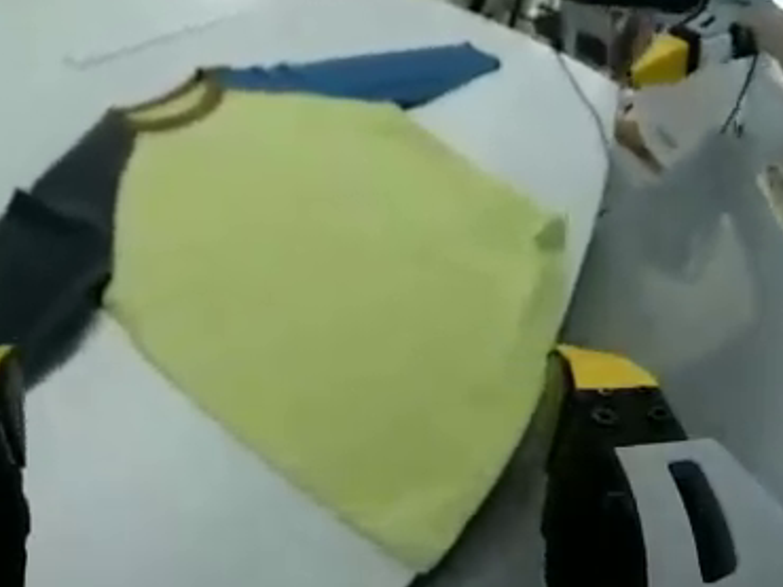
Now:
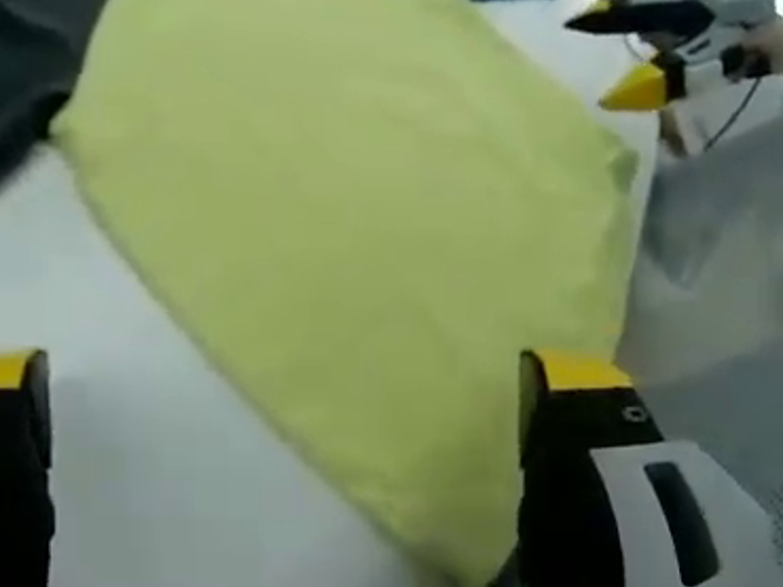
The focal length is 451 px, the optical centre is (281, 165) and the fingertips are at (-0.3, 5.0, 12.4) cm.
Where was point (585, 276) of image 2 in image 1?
[515, 337]
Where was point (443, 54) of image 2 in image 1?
[385, 177]
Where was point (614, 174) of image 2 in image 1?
[540, 244]
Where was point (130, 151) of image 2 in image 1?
[161, 309]
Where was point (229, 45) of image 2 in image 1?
[216, 213]
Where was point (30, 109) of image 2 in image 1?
[86, 288]
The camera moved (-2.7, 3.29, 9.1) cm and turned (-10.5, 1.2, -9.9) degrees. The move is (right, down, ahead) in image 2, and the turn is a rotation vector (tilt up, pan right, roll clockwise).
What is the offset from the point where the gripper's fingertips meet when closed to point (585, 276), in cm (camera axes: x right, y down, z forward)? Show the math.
Same point in image 1: (515, 337)
Lens distortion: too large to triangulate
Estimated depth ≈ 19.7 cm
Right of the camera ≈ 16.4 cm
Down from the camera ≈ 6.0 cm
From the fingertips = (right, down, depth) - fingertips = (16.4, 6.0, 19.7) - (-0.3, 5.0, 12.4) = (16.7, 1.0, 7.3) cm
Would closing now pinch that exact spot? no
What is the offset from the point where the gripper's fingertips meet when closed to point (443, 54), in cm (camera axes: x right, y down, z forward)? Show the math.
Same point in image 1: (385, 177)
Lens distortion: too large to triangulate
Estimated depth ≈ 29.8 cm
Right of the camera ≈ 11.5 cm
Down from the camera ≈ -7.9 cm
From the fingertips = (right, down, depth) - fingertips = (11.5, -7.9, 29.8) - (-0.3, 5.0, 12.4) = (11.8, -12.9, 17.4) cm
Would closing now pinch that exact spot? no
